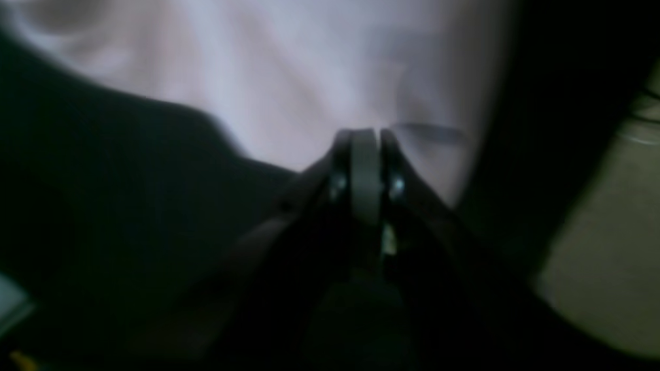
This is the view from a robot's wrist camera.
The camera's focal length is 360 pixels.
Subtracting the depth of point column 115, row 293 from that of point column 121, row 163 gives -110 mm.
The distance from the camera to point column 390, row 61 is 151 mm.
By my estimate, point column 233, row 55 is 178 mm from the camera.
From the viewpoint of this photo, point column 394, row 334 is 247 mm away.
